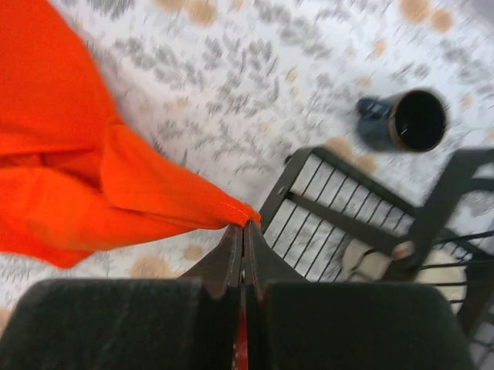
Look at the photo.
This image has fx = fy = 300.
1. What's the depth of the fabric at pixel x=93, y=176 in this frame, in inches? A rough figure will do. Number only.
12
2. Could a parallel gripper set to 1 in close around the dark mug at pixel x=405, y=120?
No
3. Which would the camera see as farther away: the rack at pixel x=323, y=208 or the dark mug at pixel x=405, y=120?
dark mug
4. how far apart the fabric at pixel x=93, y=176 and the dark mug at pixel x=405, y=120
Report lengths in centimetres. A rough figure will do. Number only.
34
